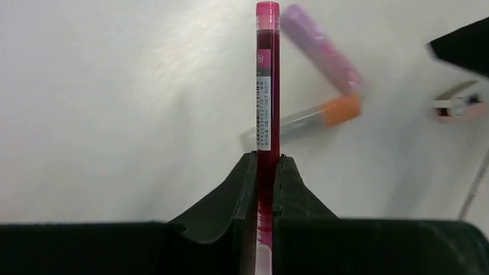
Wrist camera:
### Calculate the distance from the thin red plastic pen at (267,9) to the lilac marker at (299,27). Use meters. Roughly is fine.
0.19 m.

